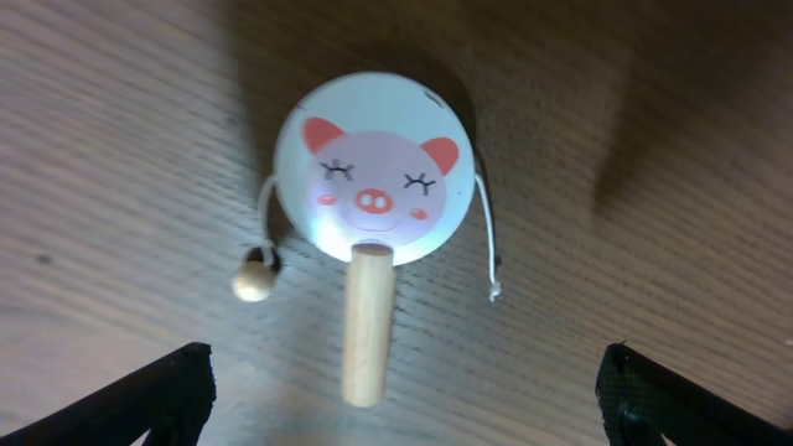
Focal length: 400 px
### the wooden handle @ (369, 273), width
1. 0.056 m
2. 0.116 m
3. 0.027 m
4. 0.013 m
4.

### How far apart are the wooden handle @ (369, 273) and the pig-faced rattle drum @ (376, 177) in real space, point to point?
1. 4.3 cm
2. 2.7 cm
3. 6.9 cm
2.

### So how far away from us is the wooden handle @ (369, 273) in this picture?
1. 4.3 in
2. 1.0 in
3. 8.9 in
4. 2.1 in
1.

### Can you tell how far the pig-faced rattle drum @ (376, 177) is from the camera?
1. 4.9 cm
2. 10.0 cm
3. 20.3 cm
2.

